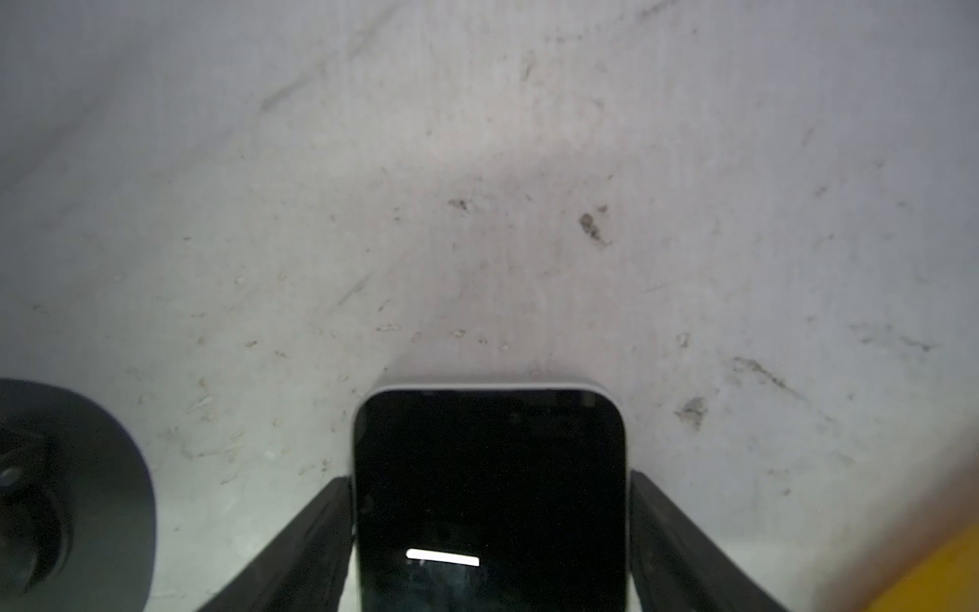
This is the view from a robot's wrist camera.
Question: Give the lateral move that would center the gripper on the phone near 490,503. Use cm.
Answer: Right by 0.1 centimetres

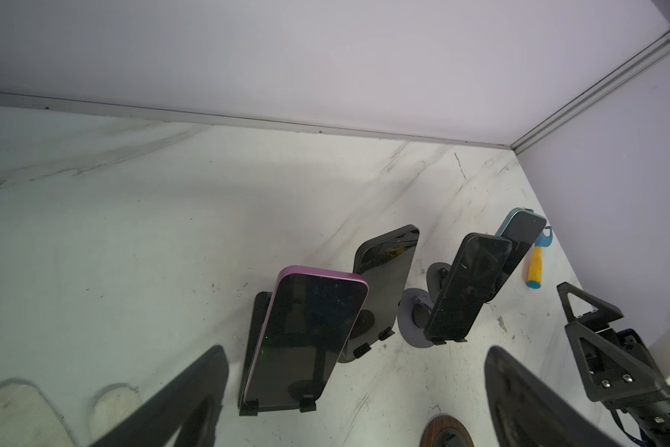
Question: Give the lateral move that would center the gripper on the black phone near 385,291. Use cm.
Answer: Right by 2.5 centimetres

